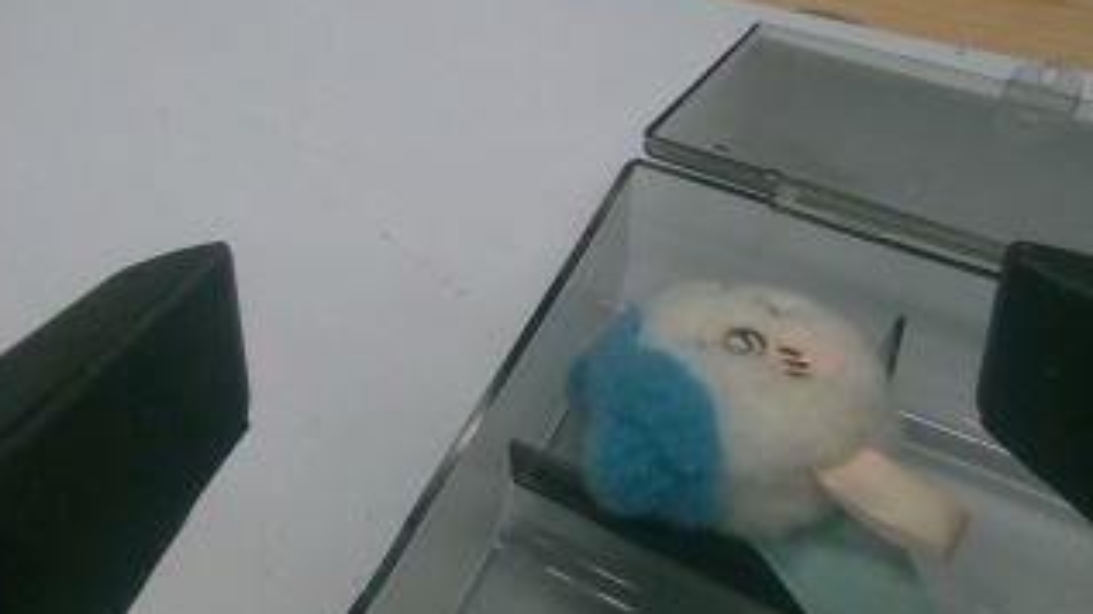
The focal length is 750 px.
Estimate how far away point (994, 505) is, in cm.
14.9
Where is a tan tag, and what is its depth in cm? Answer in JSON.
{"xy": [891, 501], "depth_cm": 10.7}
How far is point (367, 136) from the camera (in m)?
0.232
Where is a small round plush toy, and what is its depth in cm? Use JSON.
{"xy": [729, 388], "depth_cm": 11.9}
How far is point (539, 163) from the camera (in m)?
0.221
